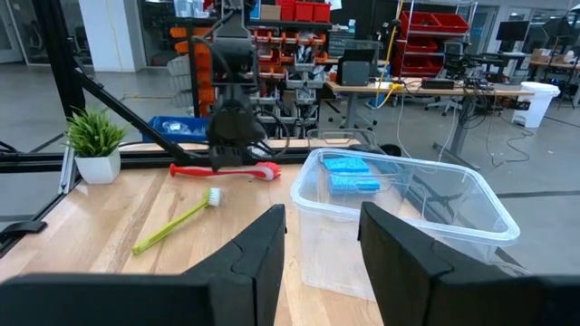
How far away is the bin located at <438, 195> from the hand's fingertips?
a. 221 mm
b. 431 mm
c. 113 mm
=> b. 431 mm
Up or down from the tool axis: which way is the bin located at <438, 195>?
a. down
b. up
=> a. down
